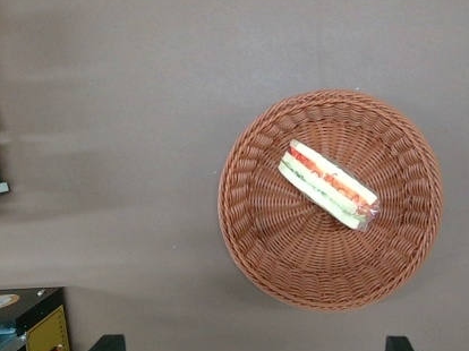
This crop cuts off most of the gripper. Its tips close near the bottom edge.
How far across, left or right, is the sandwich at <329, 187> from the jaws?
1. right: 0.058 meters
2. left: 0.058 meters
1.
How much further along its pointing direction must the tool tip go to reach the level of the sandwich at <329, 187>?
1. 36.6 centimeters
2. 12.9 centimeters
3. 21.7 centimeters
1.
